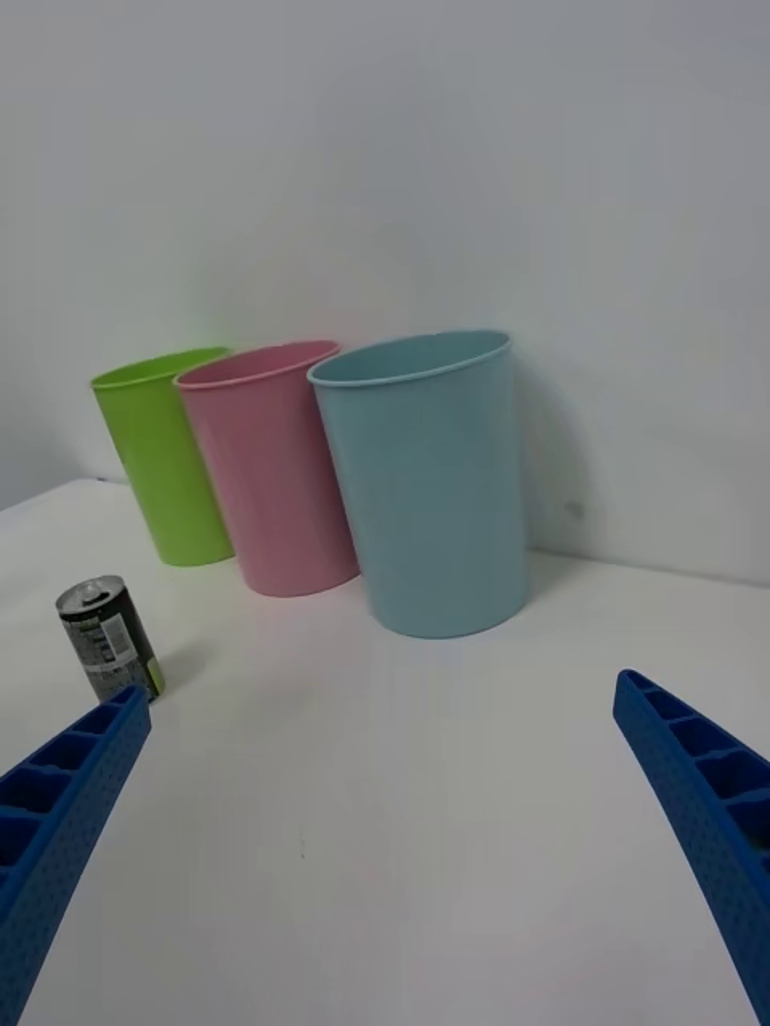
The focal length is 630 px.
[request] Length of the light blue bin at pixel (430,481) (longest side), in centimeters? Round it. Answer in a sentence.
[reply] Tip to tip, the light blue bin at pixel (430,481) measures about 26 cm.
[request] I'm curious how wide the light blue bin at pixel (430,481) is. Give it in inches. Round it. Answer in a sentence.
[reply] The light blue bin at pixel (430,481) is approximately 6 in in width.
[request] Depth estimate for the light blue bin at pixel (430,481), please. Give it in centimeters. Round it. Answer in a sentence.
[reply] From the viewpoint of this photo, the light blue bin at pixel (430,481) is 46 cm away.
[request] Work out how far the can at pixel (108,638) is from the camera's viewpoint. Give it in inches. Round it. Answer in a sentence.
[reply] Relative to the camera, the can at pixel (108,638) sits at a depth of 19 in.
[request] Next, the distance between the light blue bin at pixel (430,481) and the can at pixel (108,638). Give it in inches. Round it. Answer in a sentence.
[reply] Between the light blue bin at pixel (430,481) and the can at pixel (108,638), the distance is 11 in.
